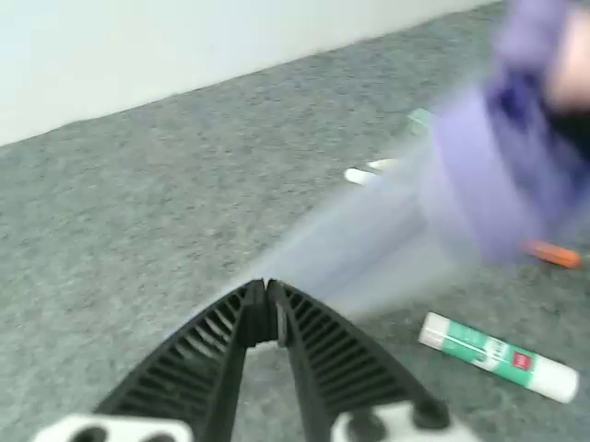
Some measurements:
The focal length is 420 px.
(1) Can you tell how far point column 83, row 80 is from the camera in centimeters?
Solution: 39.0 cm
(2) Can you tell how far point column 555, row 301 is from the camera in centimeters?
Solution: 25.0 cm
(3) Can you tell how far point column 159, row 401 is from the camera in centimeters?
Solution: 8.3 cm
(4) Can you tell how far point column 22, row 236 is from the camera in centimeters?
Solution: 30.7 cm
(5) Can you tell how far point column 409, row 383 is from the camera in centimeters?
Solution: 8.4 cm
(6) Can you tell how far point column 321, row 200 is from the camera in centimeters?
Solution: 30.0 cm
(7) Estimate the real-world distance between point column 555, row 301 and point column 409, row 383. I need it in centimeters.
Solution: 21.4 cm
